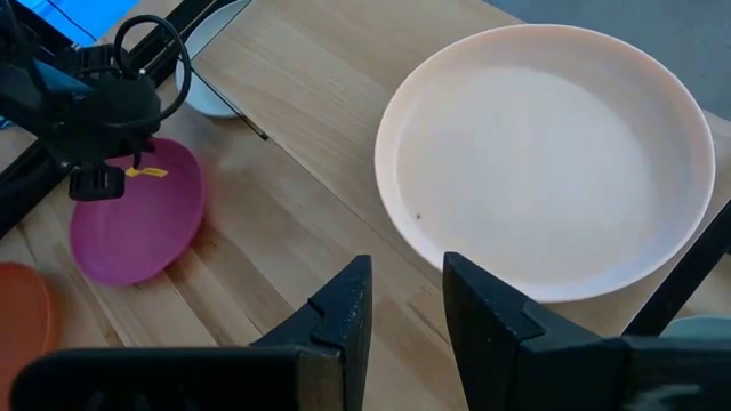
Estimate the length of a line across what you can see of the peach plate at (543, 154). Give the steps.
Real size ≈ 18.7 cm
Edge pixels: (388, 107), (705, 212)
Size in the image = √((705 - 388)² + (212 - 107)²) = 334 px
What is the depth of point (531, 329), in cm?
6.3
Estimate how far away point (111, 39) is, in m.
0.615
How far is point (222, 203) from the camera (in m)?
0.469
